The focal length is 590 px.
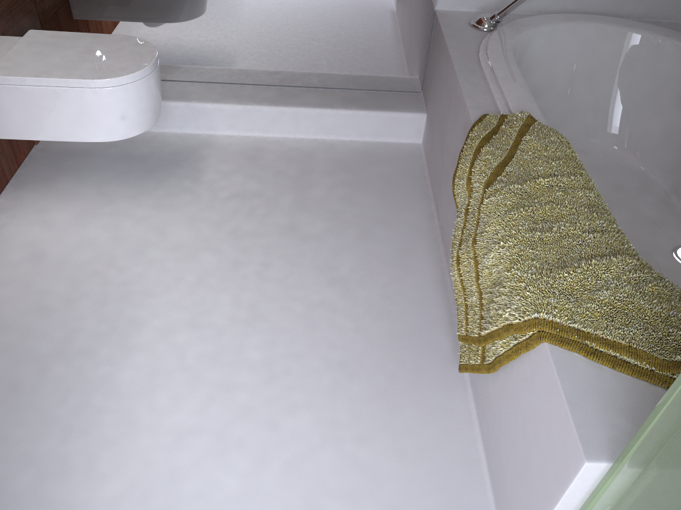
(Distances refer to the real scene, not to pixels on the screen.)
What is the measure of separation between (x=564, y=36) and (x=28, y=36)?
1.77m

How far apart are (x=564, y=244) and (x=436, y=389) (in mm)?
525

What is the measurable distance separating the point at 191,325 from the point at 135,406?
0.27 meters

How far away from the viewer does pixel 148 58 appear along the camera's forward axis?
1769mm

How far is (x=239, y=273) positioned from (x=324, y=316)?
30 centimetres

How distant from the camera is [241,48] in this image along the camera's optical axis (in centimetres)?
223

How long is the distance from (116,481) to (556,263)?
3.32ft

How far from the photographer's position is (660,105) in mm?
2063

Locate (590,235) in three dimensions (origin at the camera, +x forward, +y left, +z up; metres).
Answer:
(1.13, -0.48, 0.04)

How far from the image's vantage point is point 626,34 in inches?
80.5

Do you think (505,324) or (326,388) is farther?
(326,388)

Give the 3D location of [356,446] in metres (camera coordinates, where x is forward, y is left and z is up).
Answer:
(1.35, -0.04, -0.44)

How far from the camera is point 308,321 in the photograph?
1.62 m

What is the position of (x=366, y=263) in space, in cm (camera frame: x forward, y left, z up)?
(180, -8, -3)

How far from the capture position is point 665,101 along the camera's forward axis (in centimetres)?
205

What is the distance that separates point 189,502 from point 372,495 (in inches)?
15.2

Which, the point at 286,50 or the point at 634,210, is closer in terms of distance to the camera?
the point at 634,210

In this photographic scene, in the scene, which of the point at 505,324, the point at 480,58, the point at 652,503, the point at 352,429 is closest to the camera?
the point at 652,503

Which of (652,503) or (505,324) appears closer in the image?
(652,503)

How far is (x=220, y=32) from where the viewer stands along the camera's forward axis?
7.17ft

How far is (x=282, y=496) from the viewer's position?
1.25m

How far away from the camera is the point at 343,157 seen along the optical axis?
2.22m

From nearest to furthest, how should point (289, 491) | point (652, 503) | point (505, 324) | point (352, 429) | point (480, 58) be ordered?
point (652, 503) < point (505, 324) < point (289, 491) < point (352, 429) < point (480, 58)
